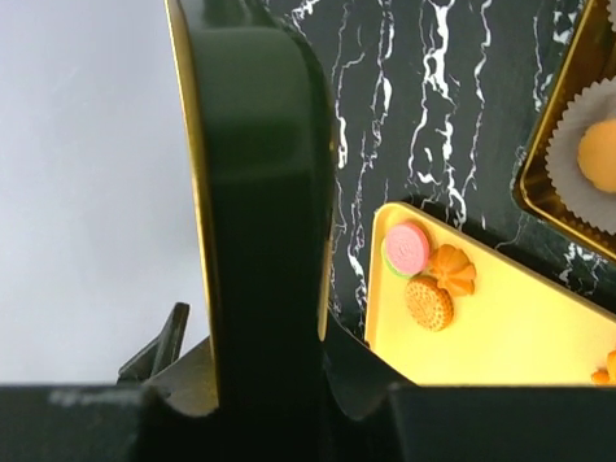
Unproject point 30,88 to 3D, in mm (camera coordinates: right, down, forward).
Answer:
(-354, -181, 627)

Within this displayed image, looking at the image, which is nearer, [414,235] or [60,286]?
[414,235]

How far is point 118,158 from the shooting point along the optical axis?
0.73m

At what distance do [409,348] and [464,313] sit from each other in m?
0.10

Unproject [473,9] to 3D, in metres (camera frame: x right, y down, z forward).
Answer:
(0.109, -0.146, 0.335)

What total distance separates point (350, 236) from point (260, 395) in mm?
468

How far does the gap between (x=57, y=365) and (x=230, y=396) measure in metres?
0.89

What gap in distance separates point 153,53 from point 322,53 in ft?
1.06

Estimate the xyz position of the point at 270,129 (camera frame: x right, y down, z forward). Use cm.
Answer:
(-0.4, -1.0, 5.1)

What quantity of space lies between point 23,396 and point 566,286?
0.36 m

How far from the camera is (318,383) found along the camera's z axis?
0.249 feet

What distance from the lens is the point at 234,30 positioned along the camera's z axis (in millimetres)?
57

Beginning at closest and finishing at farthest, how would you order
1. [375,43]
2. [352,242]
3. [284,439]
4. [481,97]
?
[284,439] → [481,97] → [375,43] → [352,242]

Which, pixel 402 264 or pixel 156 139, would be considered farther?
pixel 156 139

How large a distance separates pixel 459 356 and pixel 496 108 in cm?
21.4

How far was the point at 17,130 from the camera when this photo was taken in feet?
2.10

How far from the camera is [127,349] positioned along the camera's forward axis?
2.962 ft

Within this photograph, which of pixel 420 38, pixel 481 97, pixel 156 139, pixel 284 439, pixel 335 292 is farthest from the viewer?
pixel 156 139

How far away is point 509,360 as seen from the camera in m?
0.40

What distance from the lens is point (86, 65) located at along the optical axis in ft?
2.14

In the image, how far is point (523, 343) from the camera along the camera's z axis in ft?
1.25

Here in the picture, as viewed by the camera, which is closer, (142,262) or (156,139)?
(156,139)

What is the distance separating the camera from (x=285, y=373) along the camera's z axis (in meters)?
0.07
